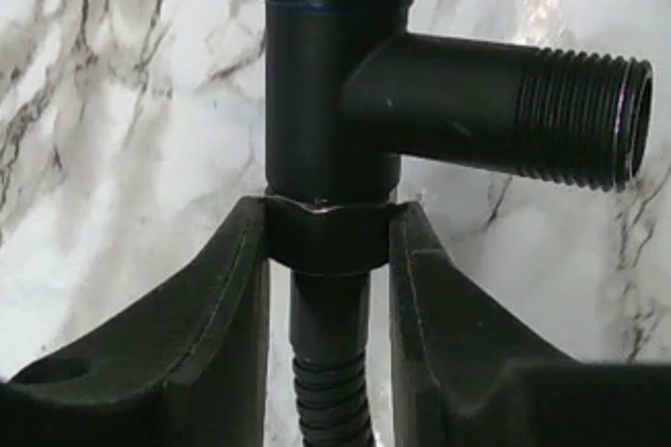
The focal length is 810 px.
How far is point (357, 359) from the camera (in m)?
0.144
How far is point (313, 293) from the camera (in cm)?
13.9
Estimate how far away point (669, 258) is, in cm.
21.7
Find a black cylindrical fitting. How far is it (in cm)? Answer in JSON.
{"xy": [558, 116], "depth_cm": 11.5}
